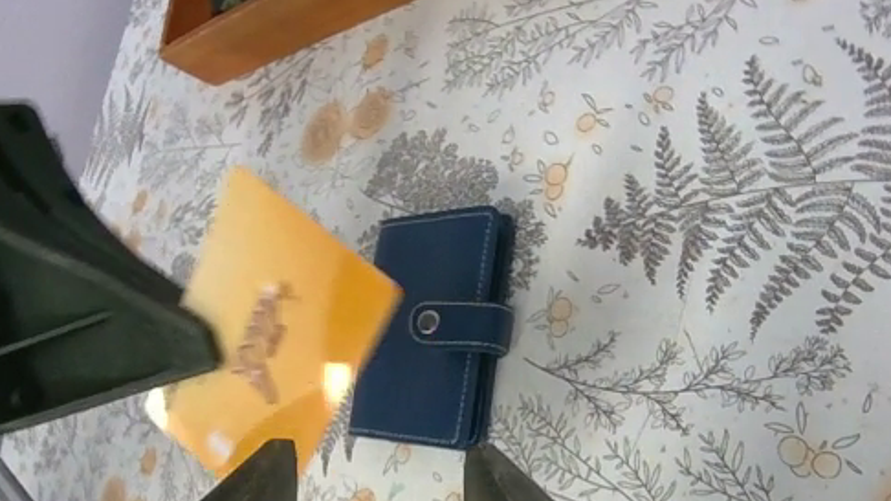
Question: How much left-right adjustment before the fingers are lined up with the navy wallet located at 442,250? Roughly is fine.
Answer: 1in to the right

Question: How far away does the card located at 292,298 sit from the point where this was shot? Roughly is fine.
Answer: 8in

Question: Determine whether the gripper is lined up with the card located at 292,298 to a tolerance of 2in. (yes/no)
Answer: Yes

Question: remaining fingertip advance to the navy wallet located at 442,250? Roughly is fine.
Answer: 7in

